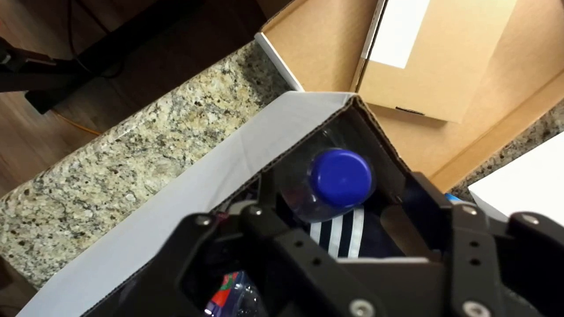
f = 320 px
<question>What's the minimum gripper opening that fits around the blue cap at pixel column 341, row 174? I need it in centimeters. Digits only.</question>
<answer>3.2</answer>
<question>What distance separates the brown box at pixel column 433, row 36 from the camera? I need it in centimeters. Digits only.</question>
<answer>39.8</answer>
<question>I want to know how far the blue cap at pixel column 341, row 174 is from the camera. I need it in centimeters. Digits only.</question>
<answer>16.2</answer>
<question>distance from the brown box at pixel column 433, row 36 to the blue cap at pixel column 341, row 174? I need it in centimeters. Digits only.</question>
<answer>32.5</answer>
